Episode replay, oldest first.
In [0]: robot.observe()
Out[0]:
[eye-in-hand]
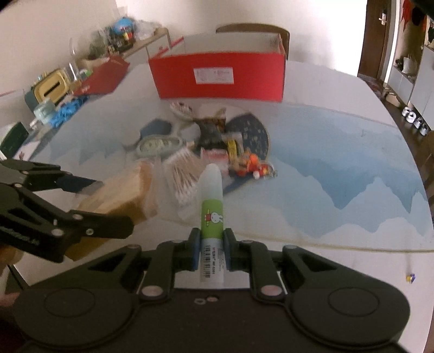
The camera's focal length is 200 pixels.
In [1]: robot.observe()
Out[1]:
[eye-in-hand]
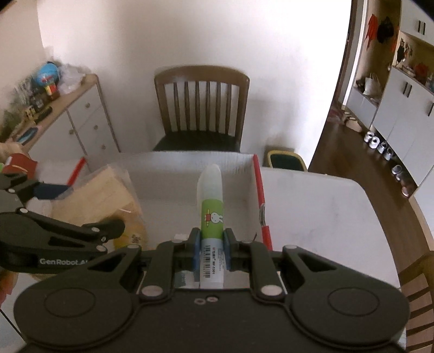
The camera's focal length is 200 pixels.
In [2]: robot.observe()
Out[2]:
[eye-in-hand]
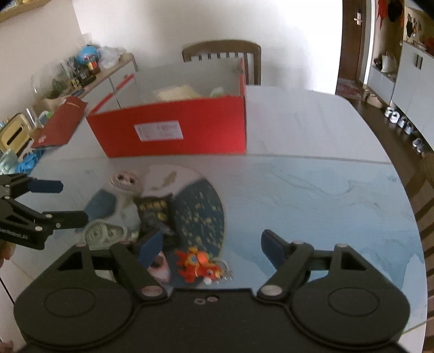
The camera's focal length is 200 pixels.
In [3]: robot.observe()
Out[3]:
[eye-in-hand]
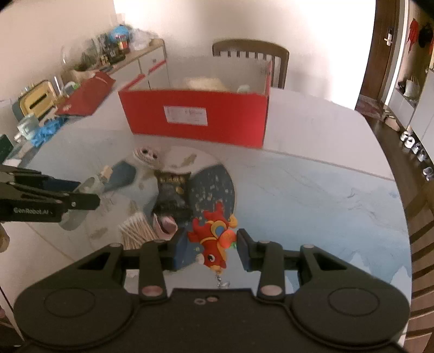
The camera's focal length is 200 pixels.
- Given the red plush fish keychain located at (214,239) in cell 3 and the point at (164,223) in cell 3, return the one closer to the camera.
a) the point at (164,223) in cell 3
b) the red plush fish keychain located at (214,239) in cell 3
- b)
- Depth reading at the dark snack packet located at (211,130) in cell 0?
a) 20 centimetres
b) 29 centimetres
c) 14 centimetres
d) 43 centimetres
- b)
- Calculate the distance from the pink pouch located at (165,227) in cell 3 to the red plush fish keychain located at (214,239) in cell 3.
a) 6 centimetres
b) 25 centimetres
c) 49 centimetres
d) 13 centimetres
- d)
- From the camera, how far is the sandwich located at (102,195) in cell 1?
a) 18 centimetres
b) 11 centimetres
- a)
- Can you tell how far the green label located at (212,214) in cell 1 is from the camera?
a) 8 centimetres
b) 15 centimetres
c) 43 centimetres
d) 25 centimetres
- b)
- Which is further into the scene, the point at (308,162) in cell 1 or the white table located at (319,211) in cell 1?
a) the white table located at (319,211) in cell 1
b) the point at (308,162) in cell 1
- b)
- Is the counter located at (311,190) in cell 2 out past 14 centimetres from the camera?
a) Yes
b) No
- a)
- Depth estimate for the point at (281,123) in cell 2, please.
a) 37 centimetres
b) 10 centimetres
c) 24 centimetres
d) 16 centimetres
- a)
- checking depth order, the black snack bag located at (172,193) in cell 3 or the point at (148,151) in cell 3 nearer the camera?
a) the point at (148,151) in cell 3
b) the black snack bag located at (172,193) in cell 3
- b)
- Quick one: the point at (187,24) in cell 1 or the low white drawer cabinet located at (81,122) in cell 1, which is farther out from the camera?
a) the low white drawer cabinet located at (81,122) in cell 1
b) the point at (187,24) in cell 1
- a)
